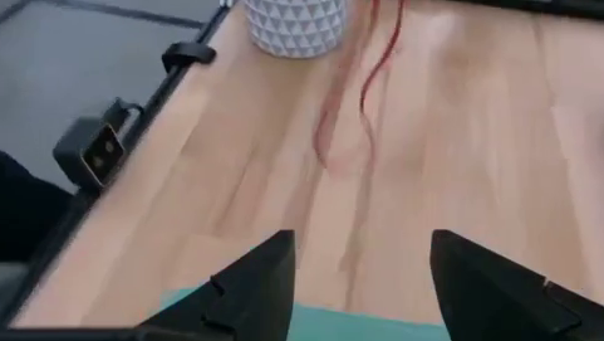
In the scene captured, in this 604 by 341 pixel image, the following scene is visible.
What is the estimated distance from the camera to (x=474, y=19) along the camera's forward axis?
0.561 meters

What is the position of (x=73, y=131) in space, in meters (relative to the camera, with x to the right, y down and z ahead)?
(-0.188, -0.032, 0.342)

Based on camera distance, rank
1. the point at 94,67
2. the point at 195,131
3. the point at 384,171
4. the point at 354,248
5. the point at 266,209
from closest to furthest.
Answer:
1. the point at 354,248
2. the point at 266,209
3. the point at 384,171
4. the point at 195,131
5. the point at 94,67

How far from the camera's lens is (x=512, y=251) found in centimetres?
33.0

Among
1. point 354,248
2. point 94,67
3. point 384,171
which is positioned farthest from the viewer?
point 94,67

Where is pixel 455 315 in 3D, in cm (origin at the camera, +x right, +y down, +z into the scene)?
(3.4, 3.2, 8.9)

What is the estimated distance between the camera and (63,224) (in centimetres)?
34.6

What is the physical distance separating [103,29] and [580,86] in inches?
83.55

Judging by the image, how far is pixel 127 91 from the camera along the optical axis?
1739mm

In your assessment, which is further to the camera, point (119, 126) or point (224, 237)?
point (119, 126)

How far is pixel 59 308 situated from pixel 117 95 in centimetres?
159.1

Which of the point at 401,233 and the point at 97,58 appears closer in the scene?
the point at 401,233

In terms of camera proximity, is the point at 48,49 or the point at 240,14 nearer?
the point at 240,14

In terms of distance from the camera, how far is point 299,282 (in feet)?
1.026

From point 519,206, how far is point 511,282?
1.075 feet

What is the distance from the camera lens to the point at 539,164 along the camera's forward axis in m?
0.391

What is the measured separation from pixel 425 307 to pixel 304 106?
9.49 inches

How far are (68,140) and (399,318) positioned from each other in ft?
0.972

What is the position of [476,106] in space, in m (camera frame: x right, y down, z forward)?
(0.195, -0.071, 0.445)

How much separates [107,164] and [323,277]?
0.211 m

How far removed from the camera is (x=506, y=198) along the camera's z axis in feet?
1.193

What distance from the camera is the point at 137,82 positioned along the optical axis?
177.7cm

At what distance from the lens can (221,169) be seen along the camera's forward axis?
1.261 feet
